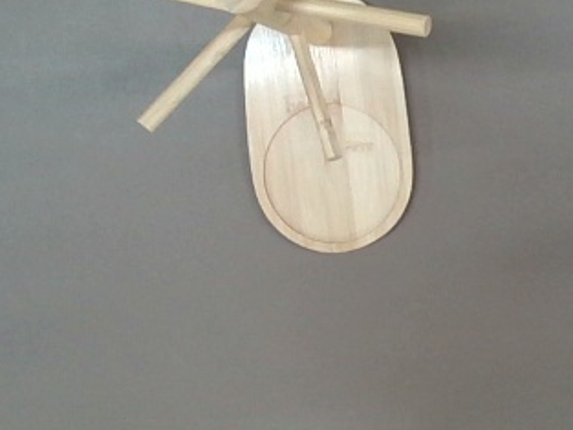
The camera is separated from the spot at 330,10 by 33.2 cm.
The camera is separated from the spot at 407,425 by 65.1 cm.
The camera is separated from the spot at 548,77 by 57.4 cm.
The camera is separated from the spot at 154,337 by 67.5 cm.
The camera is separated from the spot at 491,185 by 59.8 cm.
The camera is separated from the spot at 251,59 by 60.3 cm.
